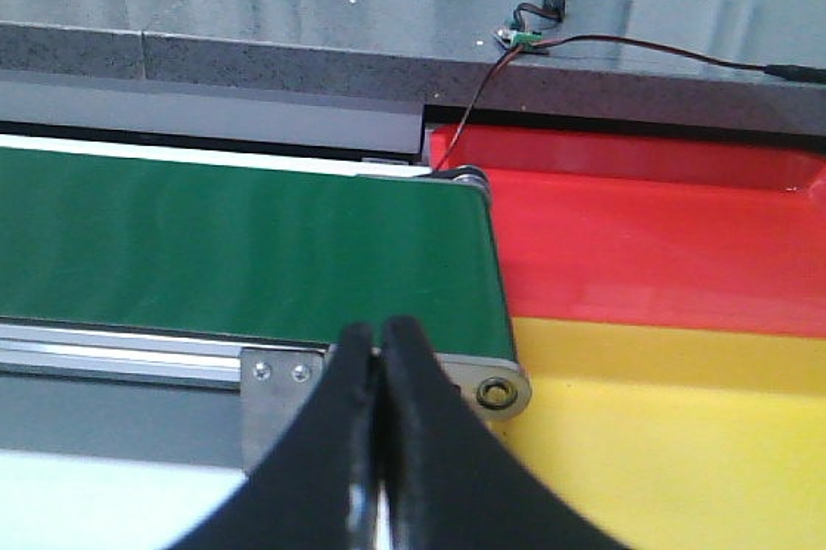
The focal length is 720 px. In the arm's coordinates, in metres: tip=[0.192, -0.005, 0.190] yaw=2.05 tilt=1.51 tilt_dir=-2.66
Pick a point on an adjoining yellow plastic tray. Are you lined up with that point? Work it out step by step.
Adjoining yellow plastic tray: pixel (683, 438)
Spot straight below the gripper: below the picture
Offset right in the picture ≈ 0.149 m
Offset up in the picture ≈ 0.174 m
Picture right, in the arm's axes = (cos(yaw), sin(yaw)) = (cos(2.05), sin(2.05)) = (-0.461, 0.887)
Picture up, in the arm's axes = (-sin(yaw), cos(yaw)) = (-0.887, -0.461)
Move = offset right · picture right + offset up · picture up = 0.149 · (-0.461, 0.887) + 0.174 · (-0.887, -0.461) = (-0.223, 0.052) m
Target = tip + move = (0.192, -0.005) + (-0.223, 0.052) = (-0.031, 0.047) m
Length of the move = √((-0.223)² + 0.052²) = 0.229 m
Lined up (within 0.02 m)? 0.229 ≥ 0.02, so no
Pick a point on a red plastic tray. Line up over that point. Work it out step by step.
Red plastic tray: pixel (621, 229)
Spot straight below the gripper: below the picture
Offset right in the picture ≈ 0.181 m
Offset up in the picture ≈ 0.374 m
Picture right, in the arm's axes = (cos(yaw), sin(yaw)) = (cos(2.05), sin(2.05)) = (-0.461, 0.887)
Picture up, in the arm's axes = (-sin(yaw), cos(yaw)) = (-0.887, -0.461)
Move = offset right · picture right + offset up · picture up = 0.181 · (-0.461, 0.887) + 0.374 · (-0.887, -0.461) = (-0.415, -0.012) m
Target = tip + move = (0.192, -0.005) + (-0.415, -0.012) = (-0.223, -0.017) m
Length of the move = √((-0.415)² + (-0.012)²) = 0.415 m
Lined up before the move (within 0.02 m)? 0.415 ≥ 0.02, so no
